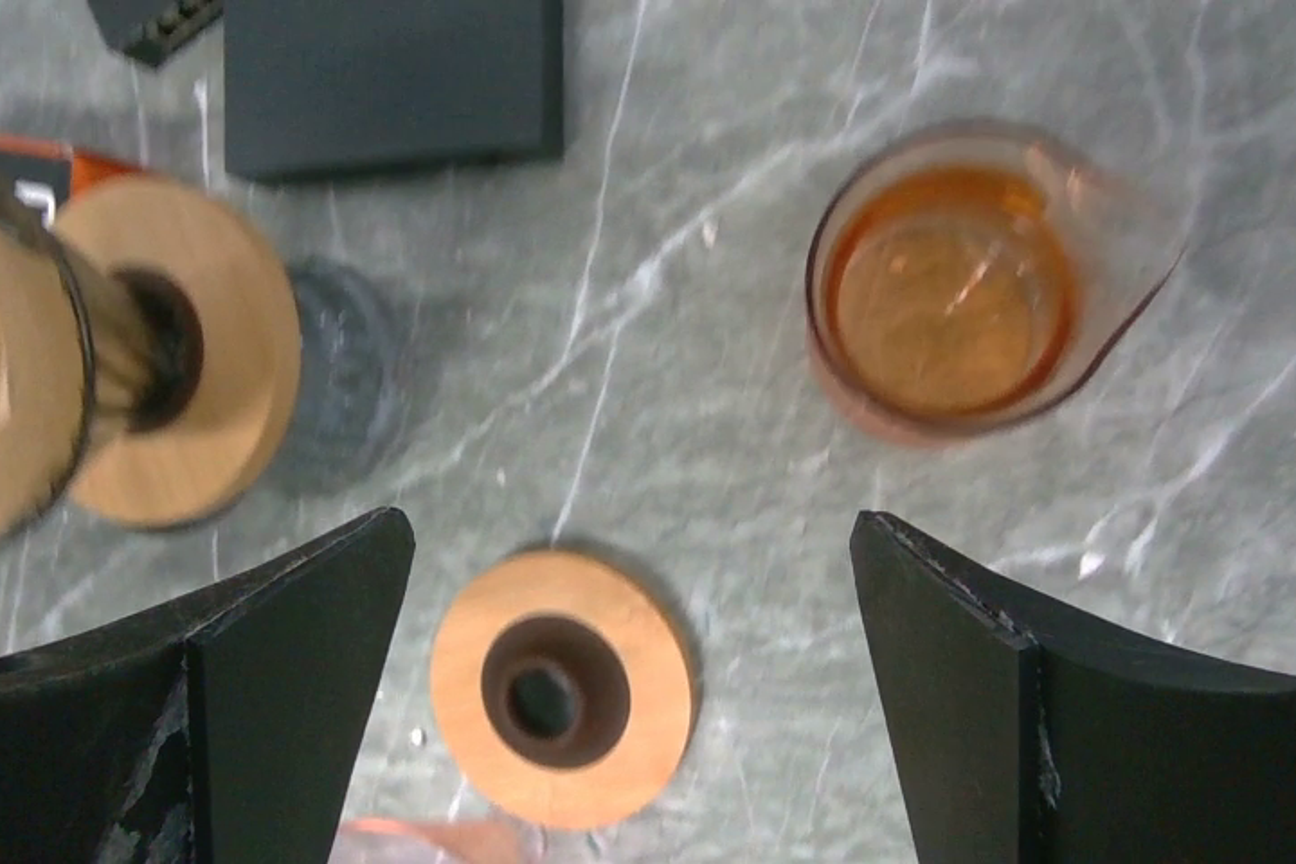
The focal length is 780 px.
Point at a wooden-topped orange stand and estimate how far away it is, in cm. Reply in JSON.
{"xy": [92, 346], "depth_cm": 20.2}
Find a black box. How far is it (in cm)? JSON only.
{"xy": [378, 85], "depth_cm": 33.5}
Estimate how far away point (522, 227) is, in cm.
34.7
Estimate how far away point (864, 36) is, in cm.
30.8
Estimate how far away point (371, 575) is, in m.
0.131
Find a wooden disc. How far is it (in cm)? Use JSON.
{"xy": [558, 629], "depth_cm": 33.1}
